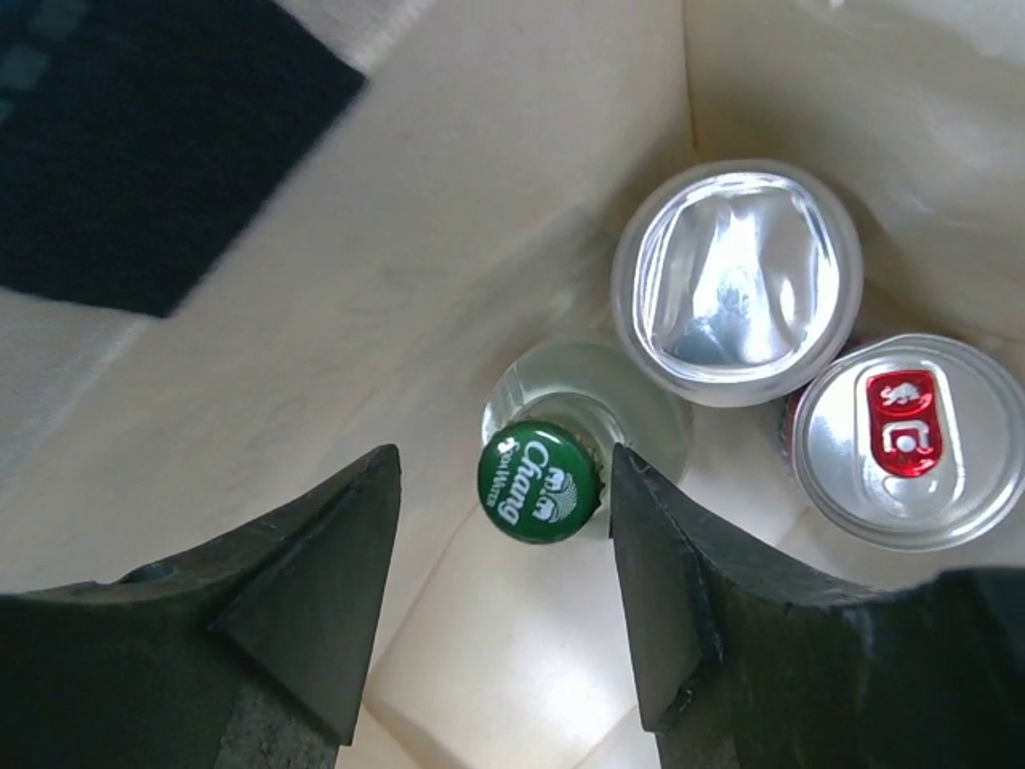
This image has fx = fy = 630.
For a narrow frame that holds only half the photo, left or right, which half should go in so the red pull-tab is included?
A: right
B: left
A
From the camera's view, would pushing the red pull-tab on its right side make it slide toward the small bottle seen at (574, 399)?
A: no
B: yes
B
